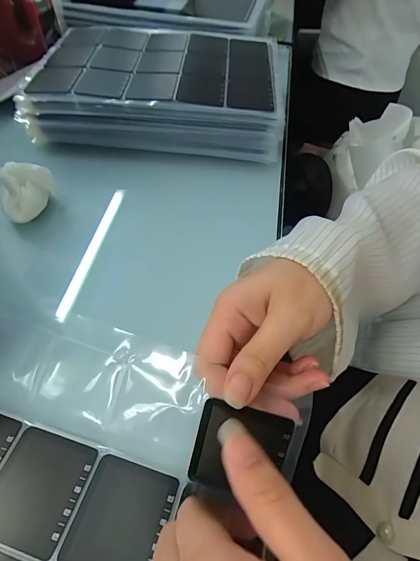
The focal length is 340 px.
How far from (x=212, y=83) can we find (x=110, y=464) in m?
0.40

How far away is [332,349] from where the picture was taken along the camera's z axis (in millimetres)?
249

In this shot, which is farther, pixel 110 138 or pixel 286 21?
pixel 286 21

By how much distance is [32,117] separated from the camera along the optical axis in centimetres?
36.6

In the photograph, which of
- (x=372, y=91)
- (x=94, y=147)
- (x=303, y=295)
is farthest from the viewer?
(x=372, y=91)

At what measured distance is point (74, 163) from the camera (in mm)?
410

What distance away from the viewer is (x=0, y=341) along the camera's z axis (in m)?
0.48

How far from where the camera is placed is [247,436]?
0.509 feet

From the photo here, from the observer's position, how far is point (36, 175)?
12.08 inches

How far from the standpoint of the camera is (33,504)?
19.2 centimetres

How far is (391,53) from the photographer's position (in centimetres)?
82.9

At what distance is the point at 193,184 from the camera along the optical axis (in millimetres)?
424

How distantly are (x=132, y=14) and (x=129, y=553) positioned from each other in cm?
64.4

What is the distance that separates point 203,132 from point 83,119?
12.9cm

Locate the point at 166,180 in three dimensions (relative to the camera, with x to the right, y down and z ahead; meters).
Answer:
(-0.054, -0.124, 0.422)

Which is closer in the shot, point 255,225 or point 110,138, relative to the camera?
point 110,138

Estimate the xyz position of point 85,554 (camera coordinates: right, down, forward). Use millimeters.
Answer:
(-66, 145, 180)

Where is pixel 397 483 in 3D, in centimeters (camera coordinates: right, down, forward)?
(14.6, 15.8, 26.5)

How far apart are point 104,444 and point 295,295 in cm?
14.8

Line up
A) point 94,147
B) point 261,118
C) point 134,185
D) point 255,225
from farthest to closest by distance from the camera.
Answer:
1. point 255,225
2. point 134,185
3. point 94,147
4. point 261,118

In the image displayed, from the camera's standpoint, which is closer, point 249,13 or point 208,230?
point 208,230

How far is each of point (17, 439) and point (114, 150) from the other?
0.30 meters

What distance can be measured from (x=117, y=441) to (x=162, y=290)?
34.7 cm
